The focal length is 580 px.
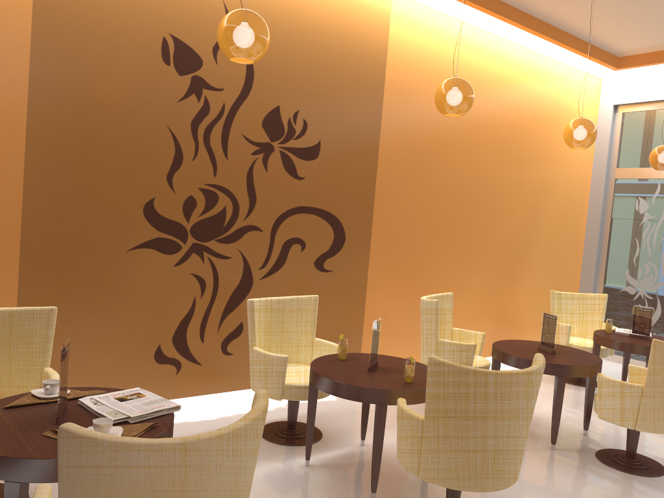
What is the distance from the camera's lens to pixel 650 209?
7.55 metres

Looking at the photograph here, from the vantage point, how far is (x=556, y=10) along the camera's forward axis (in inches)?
237

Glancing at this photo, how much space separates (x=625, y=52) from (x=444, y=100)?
14.1ft

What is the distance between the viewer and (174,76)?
4.36 metres

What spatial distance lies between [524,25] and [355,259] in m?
3.14

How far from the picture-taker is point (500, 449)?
9.41ft

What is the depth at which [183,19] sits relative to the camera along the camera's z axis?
4.36 m

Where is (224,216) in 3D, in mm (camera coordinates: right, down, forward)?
(-886, -263, 4719)

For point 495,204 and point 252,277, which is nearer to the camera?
point 252,277

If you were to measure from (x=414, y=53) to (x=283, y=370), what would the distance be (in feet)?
11.7

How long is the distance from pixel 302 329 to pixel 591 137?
3.20 meters

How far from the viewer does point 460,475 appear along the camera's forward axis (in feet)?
9.43

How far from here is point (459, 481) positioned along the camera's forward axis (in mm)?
2881

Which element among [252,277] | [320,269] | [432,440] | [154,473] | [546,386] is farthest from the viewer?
[546,386]

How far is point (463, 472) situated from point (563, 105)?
19.7 feet

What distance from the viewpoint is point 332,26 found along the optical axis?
5.19 m

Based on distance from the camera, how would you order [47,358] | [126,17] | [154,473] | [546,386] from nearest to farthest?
[154,473] < [47,358] < [126,17] < [546,386]

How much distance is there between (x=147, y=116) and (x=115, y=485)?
3199 millimetres

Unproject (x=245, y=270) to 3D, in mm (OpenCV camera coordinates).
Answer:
(-736, 179, 4887)

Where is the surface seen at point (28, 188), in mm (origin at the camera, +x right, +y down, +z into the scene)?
(-2021, -404, 3833)

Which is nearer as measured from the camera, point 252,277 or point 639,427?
point 639,427

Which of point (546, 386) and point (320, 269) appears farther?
point (546, 386)

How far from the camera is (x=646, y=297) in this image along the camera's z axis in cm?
755
